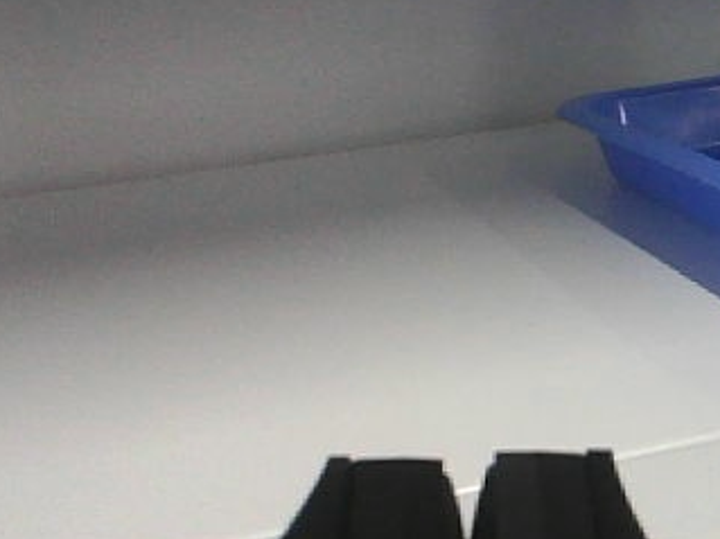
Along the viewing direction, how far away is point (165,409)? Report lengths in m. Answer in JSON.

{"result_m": 0.289}

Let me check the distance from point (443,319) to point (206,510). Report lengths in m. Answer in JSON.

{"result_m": 0.111}

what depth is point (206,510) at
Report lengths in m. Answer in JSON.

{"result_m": 0.237}

